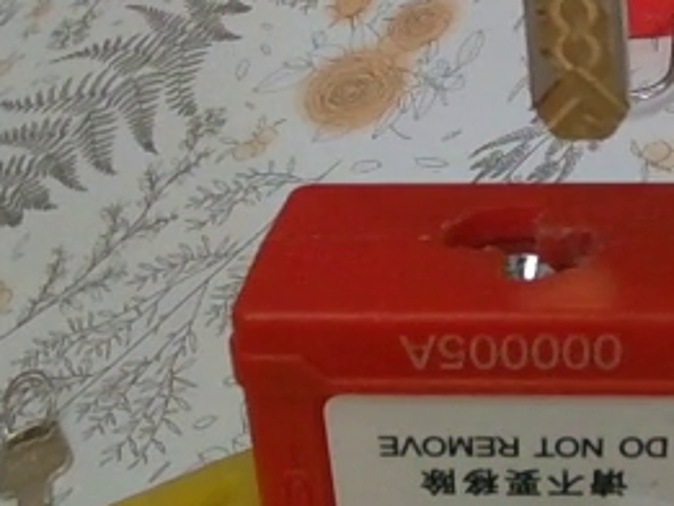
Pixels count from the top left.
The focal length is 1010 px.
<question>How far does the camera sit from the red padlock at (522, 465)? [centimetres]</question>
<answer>6.9 centimetres</answer>
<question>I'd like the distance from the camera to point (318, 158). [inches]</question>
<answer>15.0 inches</answer>
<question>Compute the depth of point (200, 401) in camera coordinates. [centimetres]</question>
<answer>33.3 centimetres</answer>
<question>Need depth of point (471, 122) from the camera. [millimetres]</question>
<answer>364 millimetres</answer>
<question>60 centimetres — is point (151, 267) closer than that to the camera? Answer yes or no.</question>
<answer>Yes</answer>
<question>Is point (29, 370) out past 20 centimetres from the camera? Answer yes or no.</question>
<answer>Yes</answer>
